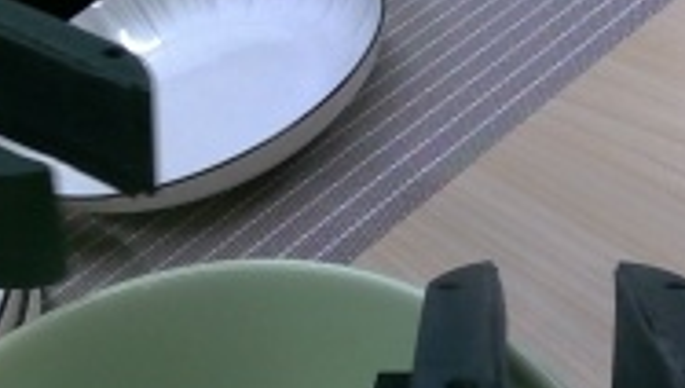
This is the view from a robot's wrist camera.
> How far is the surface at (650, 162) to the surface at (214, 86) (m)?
0.218m
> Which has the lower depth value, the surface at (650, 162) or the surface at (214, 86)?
the surface at (650, 162)
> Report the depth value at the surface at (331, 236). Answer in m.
0.304m
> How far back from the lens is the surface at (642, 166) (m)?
0.277m
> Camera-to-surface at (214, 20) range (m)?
0.440m
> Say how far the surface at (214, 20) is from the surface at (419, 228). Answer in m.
0.201m
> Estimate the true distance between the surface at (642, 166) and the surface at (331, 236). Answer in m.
0.118m
